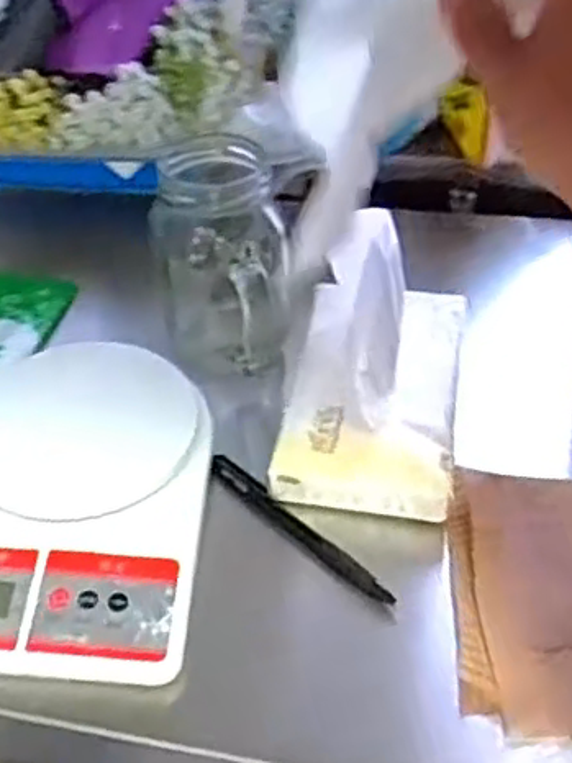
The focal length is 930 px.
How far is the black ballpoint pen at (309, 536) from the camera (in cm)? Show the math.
Edge pixels: (211, 459), (391, 606)
Physical size across the view ≈ 12.6 cm
Apparent size = √((391 - 211)² + (606 - 459)²) = 232 px
Depth = focal length × physical size / apparent size = 930 × 12.6 / 232 = 50.5 cm
